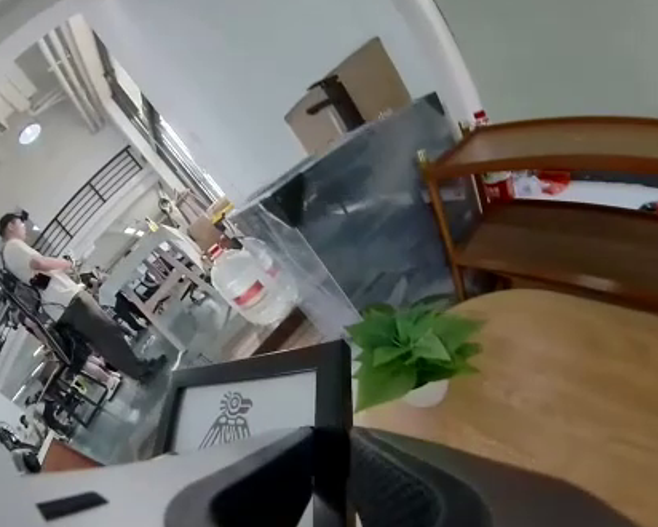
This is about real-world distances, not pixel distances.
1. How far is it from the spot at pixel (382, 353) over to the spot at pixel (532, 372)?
Best guess: 25.1 cm.
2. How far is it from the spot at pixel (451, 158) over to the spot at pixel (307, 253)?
Best guess: 35.3 cm.
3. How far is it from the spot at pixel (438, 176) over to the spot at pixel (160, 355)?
Best guess: 251.7 cm.
